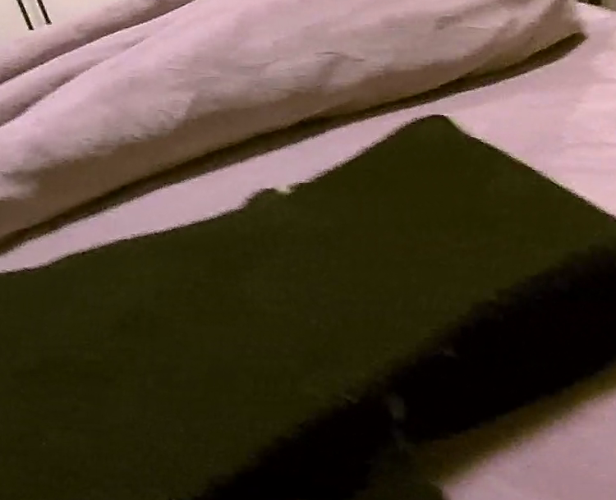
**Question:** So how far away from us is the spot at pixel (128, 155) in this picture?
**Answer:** 47.7 cm.

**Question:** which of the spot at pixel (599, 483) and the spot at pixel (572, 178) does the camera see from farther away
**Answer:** The spot at pixel (572, 178).

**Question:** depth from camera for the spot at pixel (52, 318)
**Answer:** 31.9 cm.

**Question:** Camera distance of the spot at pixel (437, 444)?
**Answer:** 19.6 cm.

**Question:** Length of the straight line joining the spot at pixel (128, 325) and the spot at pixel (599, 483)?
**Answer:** 21.8 cm.

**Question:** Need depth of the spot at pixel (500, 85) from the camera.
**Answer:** 48.3 cm.

